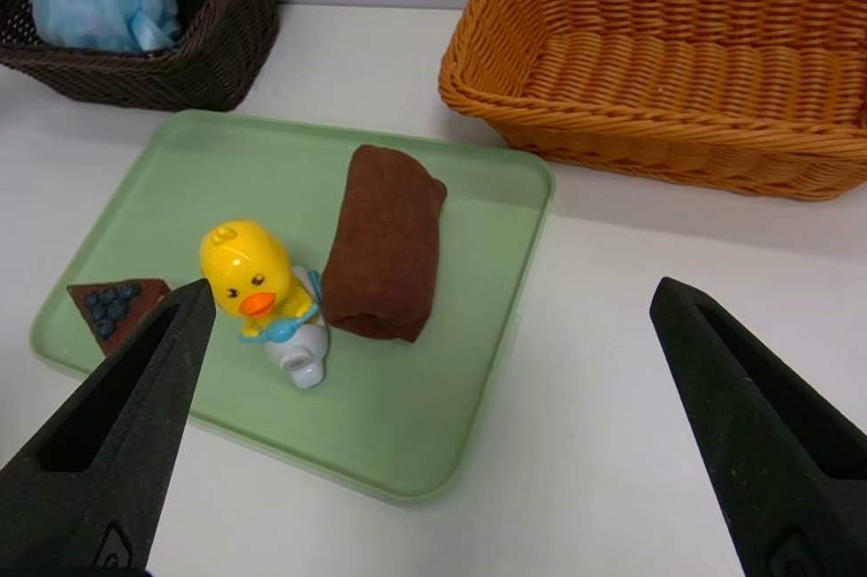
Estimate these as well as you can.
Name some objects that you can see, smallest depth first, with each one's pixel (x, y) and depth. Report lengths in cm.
1. yellow duck toy: [250, 276]; 32.2 cm
2. brown rolled towel: [379, 277]; 35.3 cm
3. green tray: [387, 420]; 37.6 cm
4. blueberry cake slice: [111, 310]; 41.2 cm

